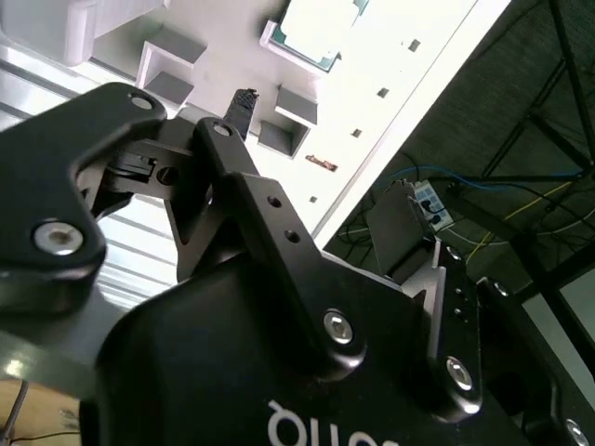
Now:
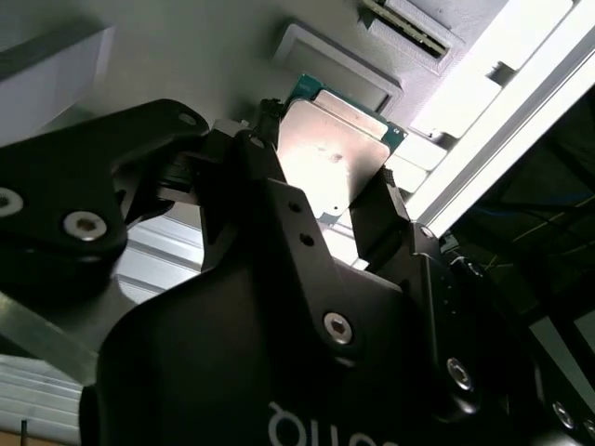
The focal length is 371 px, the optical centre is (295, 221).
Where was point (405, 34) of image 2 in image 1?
out of view
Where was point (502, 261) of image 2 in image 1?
[495, 239]
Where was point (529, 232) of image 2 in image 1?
[521, 210]
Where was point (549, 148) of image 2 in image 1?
[538, 125]
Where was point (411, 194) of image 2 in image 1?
[387, 90]
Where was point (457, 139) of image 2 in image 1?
[419, 42]
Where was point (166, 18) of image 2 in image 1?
out of view
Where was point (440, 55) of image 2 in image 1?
out of view
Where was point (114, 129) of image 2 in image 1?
on the gripper
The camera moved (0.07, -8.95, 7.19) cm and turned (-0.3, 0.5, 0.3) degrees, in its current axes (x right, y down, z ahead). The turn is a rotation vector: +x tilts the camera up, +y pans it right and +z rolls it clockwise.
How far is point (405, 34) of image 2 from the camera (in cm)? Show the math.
Same point in image 1: out of view, so can't triangulate
Depth by eye ≈ 13.7 cm
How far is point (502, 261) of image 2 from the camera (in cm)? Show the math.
Same point in image 1: (495, 239)
Lens distortion: small
With the camera's turn undone = (495, 239) rotated by (0.3, -0.5, -0.3) degrees = (491, 236)
Parallax in y = 236 - 261 = -25 px
Pixels from centre = 236 - 221 = 15 px
Depth = (focal length × move down - pixels from centre × move ahead) / parallax = (371 × (-8.95) - 15 × 7.19) / (-25) = (-3320.45 - 107.85) / (-25) = -3428.3 / (-25) = 137.1 cm
